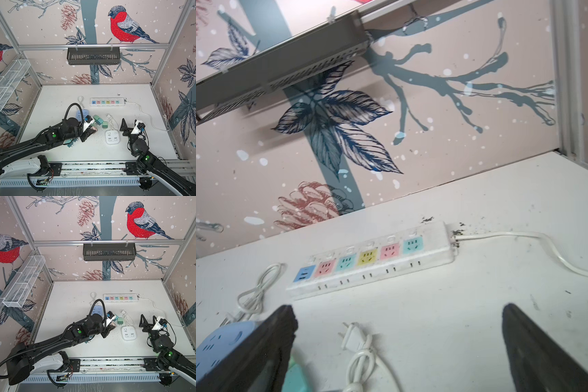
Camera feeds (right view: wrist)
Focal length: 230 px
[request] Report the distance the long power strip at (372,262) lies ahead of the fingertips along the gripper's heading.
[reply] 23.0 centimeters.
[request] Does the end effector have to travel left to line up with the long power strip at (372,262)? Answer yes or no.
[reply] Yes.
